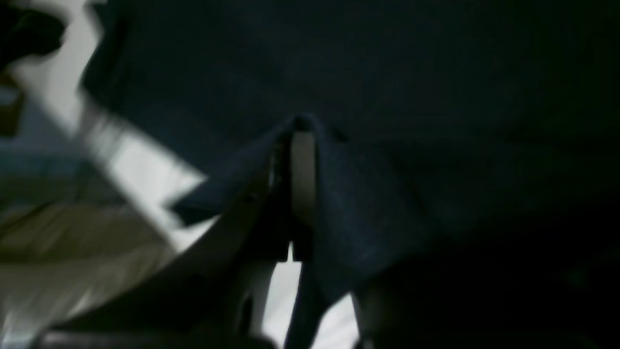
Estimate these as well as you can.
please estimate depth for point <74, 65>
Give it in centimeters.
Around 52.6 cm
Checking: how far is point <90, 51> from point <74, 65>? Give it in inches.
Around 2.5 in
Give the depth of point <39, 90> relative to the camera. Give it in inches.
Around 24.8 in
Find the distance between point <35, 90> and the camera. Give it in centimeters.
Around 64.5 cm
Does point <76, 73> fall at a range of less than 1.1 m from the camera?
Yes
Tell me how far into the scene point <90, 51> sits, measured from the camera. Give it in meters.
Around 0.491 m
